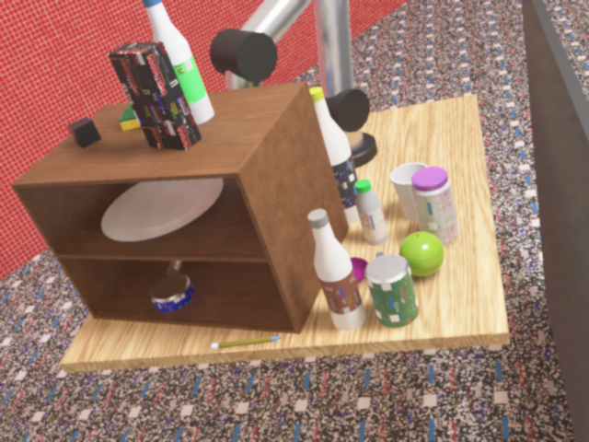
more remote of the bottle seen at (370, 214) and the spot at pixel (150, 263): The spot at pixel (150, 263).
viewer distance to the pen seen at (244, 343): 1.14 meters.
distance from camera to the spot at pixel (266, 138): 1.03 meters.
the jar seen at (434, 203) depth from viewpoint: 1.16 meters.
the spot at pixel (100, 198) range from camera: 1.36 meters.
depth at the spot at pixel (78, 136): 1.20 meters.
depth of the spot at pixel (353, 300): 1.08 meters.
